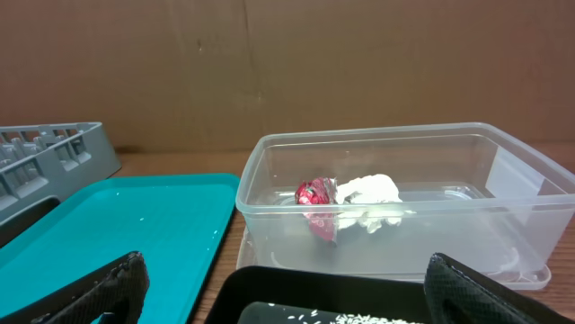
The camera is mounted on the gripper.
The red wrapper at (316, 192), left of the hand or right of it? right
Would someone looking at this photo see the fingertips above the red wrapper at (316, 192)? no
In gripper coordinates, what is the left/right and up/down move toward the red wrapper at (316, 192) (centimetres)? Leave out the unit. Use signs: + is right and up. [4.1, -13.1]
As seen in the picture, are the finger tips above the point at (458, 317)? yes
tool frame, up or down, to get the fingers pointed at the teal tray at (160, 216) down
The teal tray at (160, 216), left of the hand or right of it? left
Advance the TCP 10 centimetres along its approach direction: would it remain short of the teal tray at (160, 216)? yes
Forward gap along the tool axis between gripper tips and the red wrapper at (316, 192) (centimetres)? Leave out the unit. 27.1
